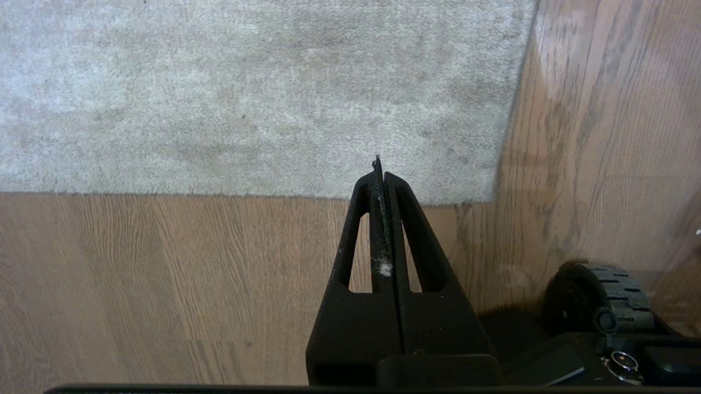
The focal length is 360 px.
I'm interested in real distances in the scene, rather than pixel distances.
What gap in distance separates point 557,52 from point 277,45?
33.3 centimetres

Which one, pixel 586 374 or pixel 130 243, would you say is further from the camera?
pixel 130 243

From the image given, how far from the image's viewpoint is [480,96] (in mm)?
425

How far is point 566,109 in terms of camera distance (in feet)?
1.46

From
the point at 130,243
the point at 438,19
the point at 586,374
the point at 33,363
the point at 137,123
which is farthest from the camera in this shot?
the point at 33,363

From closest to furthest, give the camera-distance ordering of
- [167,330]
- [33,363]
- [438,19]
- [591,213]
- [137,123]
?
[438,19], [137,123], [591,213], [167,330], [33,363]

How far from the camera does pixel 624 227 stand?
51.0 cm

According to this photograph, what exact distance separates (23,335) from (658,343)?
3.240 ft

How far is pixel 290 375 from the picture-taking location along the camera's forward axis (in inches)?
25.72

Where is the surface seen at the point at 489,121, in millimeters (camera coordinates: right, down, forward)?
(174, -105, 435)

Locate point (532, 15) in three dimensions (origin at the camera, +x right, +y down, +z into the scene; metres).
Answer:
(0.207, -0.217, 0.394)

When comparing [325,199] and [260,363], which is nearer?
[325,199]

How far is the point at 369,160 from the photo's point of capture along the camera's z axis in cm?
46.3

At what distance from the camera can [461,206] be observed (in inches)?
19.87

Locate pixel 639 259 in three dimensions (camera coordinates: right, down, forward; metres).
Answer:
(0.441, 0.080, 0.530)

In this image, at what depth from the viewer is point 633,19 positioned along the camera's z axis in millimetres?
399

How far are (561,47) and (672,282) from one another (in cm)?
42.0

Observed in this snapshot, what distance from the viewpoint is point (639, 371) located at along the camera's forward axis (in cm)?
36.4

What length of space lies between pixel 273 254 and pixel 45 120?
13.86 inches

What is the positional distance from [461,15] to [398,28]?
0.234 ft

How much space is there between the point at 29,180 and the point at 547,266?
2.566 feet

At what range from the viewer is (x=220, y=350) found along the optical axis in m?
0.64

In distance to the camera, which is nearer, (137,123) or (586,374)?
(586,374)
